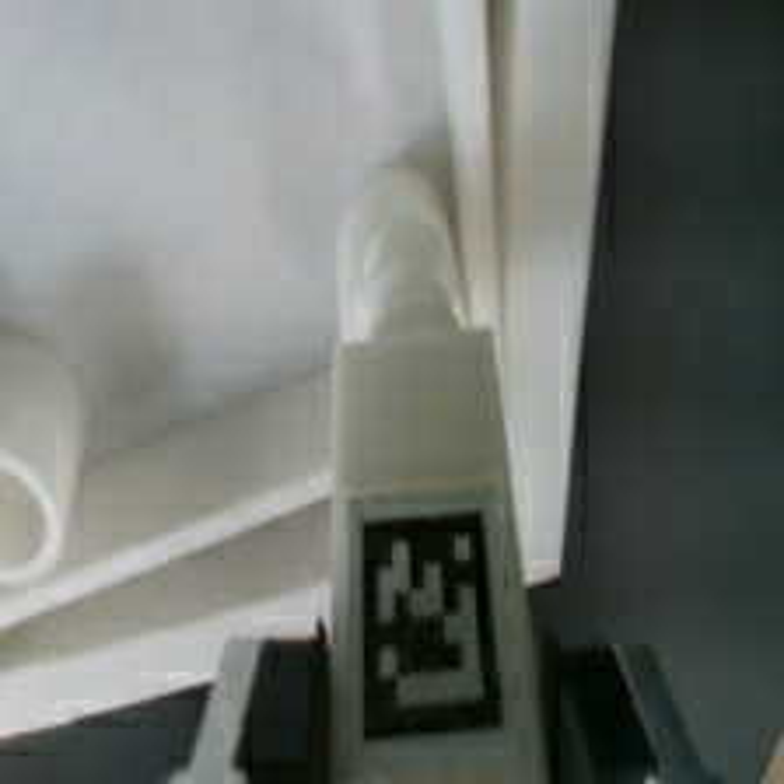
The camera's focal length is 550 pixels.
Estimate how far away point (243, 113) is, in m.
0.145
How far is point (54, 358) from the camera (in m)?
0.167
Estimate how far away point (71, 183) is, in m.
0.147
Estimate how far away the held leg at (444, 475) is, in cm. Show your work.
Actual size ≈ 2.9 cm
Edges: (334, 475), (509, 475)
Size in pixels = 509 - 334 = 175 px
Depth = focal length · actual size / size in pixels = 550 · 2.9 / 175 = 9.1 cm
